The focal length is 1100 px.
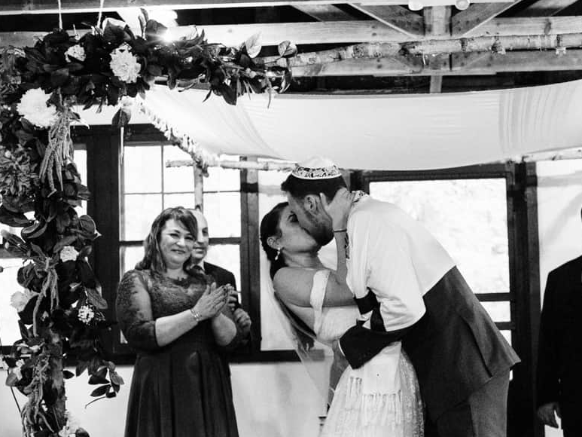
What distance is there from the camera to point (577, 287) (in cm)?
550

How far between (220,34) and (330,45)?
61.4 inches

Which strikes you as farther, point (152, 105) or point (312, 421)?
point (312, 421)

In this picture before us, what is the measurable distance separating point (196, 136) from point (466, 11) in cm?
167

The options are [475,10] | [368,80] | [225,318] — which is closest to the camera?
[225,318]

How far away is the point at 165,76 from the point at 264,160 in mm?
2091

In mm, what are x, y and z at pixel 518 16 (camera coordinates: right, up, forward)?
(1302, 1152, 6259)

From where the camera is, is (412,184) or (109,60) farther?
(412,184)

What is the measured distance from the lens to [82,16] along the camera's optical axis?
19.9ft

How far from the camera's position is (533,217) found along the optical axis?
6615 millimetres

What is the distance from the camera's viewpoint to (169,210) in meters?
5.21

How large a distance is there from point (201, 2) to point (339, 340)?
2170mm

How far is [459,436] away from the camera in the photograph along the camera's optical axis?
141 inches

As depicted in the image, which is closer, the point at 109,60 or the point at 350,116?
the point at 109,60

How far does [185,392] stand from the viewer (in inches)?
193

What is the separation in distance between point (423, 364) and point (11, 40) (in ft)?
11.4

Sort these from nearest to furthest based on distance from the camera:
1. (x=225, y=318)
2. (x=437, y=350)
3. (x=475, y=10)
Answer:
(x=437, y=350) < (x=225, y=318) < (x=475, y=10)

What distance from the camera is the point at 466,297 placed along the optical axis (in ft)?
12.4

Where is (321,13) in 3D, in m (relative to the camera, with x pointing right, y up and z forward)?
(0.18, 1.18, 6.44)

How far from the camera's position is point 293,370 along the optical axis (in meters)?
6.61

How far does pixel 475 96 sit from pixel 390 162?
547mm

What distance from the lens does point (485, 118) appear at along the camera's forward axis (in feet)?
18.1

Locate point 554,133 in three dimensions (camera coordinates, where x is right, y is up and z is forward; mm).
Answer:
(1307, 422, 5382)
